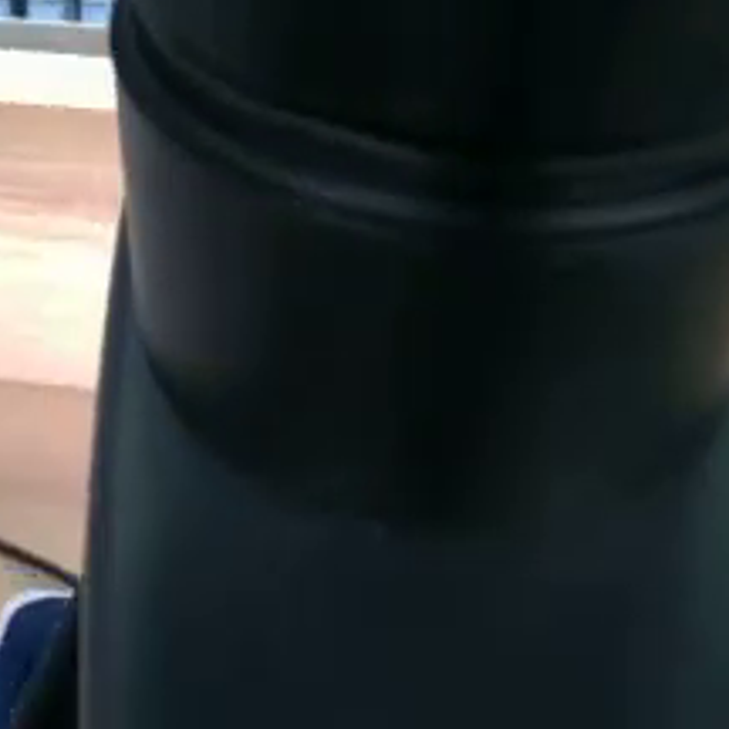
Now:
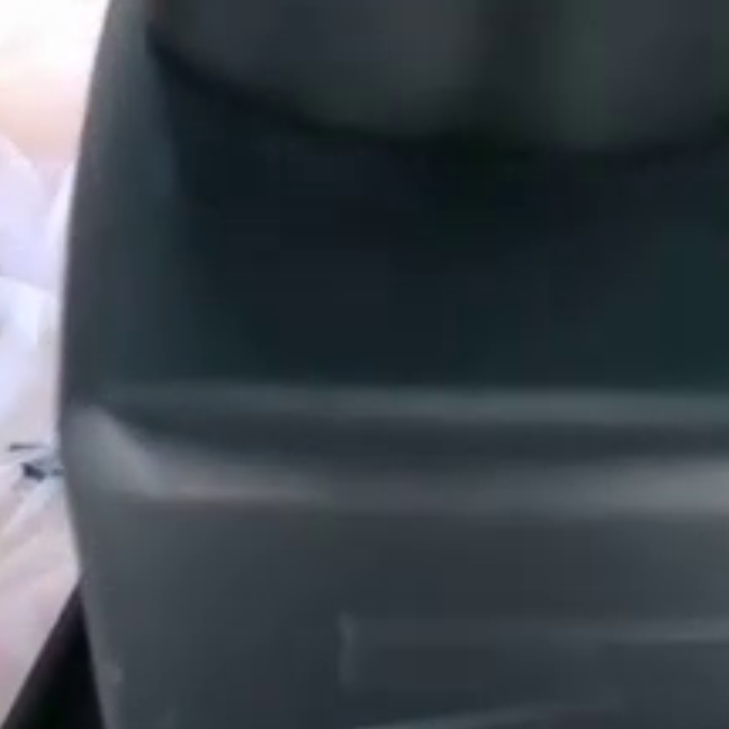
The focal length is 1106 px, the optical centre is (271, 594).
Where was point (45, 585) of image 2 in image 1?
out of view
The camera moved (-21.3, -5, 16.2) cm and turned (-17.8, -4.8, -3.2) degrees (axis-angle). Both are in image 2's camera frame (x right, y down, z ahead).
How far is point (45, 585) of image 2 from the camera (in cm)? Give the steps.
Match in image 1: out of view, so can't triangulate
Estimated depth ≈ 15.4 cm
